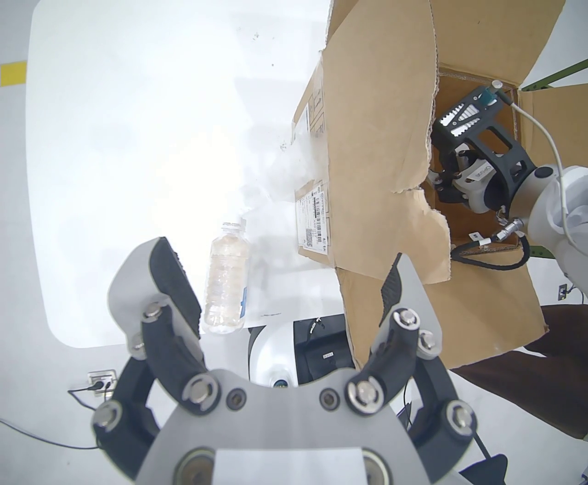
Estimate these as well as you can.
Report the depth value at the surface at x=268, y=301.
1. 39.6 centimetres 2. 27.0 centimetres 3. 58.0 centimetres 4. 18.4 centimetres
1
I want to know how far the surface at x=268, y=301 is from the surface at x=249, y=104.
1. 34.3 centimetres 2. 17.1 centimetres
1
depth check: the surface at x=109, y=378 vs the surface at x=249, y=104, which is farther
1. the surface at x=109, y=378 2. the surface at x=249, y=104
1
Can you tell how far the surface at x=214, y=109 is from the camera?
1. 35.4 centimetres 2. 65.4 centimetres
1
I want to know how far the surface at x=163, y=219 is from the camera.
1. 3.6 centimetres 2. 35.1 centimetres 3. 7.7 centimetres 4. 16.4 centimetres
2
